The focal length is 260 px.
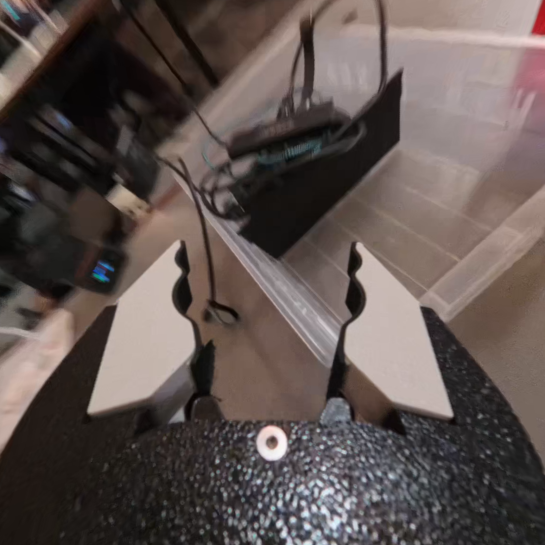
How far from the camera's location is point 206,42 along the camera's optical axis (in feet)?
8.369

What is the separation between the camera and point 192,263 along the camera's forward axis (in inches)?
14.04

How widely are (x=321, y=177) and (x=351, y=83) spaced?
0.534 feet

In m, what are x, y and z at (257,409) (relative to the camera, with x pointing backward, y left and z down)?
(-0.242, 0.015, 0.129)

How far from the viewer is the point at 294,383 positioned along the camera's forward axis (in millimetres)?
236

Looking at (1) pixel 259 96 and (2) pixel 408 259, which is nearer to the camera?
(2) pixel 408 259

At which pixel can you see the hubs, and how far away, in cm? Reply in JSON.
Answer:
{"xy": [287, 133], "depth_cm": 22.9}

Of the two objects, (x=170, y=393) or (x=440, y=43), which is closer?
(x=170, y=393)

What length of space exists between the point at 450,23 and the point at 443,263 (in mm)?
317

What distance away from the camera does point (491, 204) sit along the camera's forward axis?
0.714 feet

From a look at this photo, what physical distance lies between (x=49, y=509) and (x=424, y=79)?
13.34 inches

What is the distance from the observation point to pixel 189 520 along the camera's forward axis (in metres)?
0.041

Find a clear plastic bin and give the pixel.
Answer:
(458,225)

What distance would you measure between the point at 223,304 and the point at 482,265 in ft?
0.797

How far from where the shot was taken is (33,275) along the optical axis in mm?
516

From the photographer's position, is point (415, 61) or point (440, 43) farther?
point (415, 61)

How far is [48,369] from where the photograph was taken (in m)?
0.403

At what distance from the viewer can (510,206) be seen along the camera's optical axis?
0.211 meters

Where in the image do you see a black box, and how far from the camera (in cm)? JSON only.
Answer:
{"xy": [326, 186], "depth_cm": 24.8}

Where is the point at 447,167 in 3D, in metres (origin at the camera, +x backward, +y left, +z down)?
(-0.245, -0.167, -0.101)
